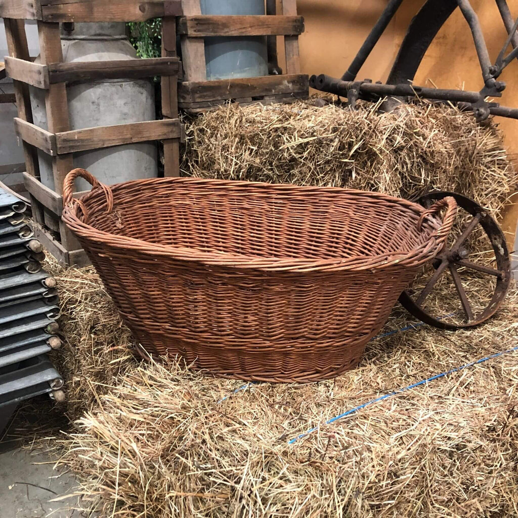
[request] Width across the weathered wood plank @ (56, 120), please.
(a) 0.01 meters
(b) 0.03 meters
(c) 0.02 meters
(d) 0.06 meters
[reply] (d) 0.06 meters
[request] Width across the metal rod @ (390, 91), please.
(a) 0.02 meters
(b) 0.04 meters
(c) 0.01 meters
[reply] (b) 0.04 meters
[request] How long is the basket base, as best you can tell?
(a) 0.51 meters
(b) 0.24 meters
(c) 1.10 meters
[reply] (a) 0.51 meters
